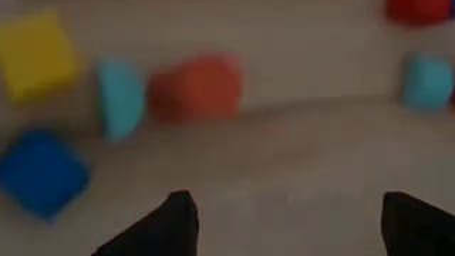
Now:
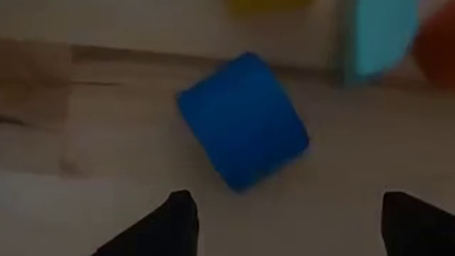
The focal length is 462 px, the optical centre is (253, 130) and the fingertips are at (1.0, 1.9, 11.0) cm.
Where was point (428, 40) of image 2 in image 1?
[154, 103]
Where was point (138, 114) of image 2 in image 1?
out of view
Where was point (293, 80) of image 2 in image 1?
[71, 139]
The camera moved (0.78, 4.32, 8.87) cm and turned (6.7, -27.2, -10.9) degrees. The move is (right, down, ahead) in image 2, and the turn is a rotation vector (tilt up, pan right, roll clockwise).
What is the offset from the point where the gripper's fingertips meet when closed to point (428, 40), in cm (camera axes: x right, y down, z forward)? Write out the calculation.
In image 1: (154, 103)
Lens distortion: small
Corrected for the turn = (154, 103) rotated by (-6.7, 27.2, 10.9) degrees = (378, 161)
Shift in y = 161 - 40 = 121 px
Pixels from centre = 161 - 130 = 31 px
Depth = (focal length * move down - pixels from centre * move ahead) / shift = (462 * 4.32 - 31 * 8.87) / 121 = (1995.84 - 274.97) / 121 = 1720.87 / 121 = 14.2 cm
Right of the camera = (x - centre x) * depth / focal length = (428 - 253) * 14.2 / 462 = 5.4 cm
Down from the camera = (y - centre y) * depth / focal length = (40 - 130) * 14.2 / 462 = -2.8 cm
From the fingertips = (right, down, depth) - fingertips = (5.4, -2.8, 14.2) - (1.0, 1.9, 11.0) = (4.4, -4.7, 3.2) cm
Between the fingers? no
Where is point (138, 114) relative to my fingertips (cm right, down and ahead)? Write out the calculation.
In image 1: out of view, so can't triangulate
Depth ≈ 16.1 cm
Right of the camera = (x - centre x) * depth / focal length = (138 - 253) * 16.1 / 462 = -4.0 cm
Down from the camera = (y - centre y) * depth / focal length = (114 - 130) * 16.1 / 462 = -0.6 cm
From the fingertips = (right, down, depth) - fingertips = (-4.0, -0.6, 16.1) - (1.0, 1.9, 11.0) = (-5.0, -2.5, 5.1) cm
Between the fingers? no
